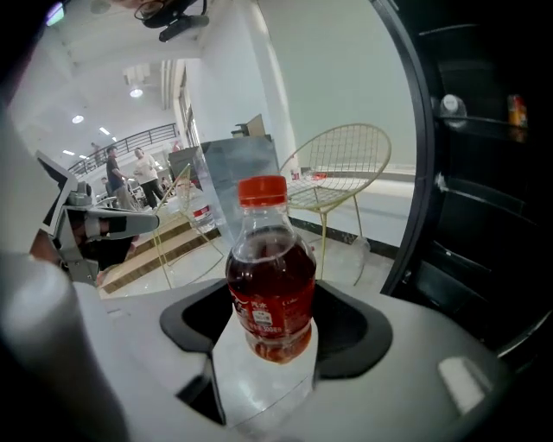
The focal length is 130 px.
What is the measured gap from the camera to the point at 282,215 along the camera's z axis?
2.97 inches

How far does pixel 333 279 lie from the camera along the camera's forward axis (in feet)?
2.031

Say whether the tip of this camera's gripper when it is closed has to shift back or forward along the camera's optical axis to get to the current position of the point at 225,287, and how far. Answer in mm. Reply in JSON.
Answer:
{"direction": "back", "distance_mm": 29}

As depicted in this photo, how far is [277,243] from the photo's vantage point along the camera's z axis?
2.76 inches

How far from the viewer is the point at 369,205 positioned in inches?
23.87

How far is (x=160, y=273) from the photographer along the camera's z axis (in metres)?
0.898

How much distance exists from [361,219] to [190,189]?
1.418 m

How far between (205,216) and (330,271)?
45.96 inches

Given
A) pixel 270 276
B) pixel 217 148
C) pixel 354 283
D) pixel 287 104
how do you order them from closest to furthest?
pixel 270 276 < pixel 354 283 < pixel 217 148 < pixel 287 104

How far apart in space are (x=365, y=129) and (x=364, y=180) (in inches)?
12.84

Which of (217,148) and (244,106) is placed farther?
(244,106)

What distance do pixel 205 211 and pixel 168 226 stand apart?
62.3 cm

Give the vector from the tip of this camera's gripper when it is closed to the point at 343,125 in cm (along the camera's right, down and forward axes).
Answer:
(36.4, -51.6, 44.4)

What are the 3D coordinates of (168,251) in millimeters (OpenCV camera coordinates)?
(-1004, 352, 1019)

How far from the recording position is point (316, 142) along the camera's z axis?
0.885 m

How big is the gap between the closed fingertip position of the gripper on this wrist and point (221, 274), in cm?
87.3

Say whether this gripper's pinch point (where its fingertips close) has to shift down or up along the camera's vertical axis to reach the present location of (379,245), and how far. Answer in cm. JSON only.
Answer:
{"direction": "down", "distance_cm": 13.2}

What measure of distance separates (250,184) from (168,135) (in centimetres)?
634.9

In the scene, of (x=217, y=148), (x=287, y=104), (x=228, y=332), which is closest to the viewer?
(x=228, y=332)

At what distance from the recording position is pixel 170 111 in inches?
138.63

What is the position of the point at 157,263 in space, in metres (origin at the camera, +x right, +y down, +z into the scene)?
(-1.113, 0.468, 0.953)

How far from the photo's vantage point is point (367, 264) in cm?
63.5

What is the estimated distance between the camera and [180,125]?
11.963 ft

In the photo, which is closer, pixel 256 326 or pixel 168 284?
pixel 256 326

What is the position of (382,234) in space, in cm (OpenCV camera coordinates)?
(61.4, 11.2, 61.3)

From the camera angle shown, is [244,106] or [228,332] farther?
[244,106]

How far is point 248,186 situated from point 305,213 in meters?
1.000
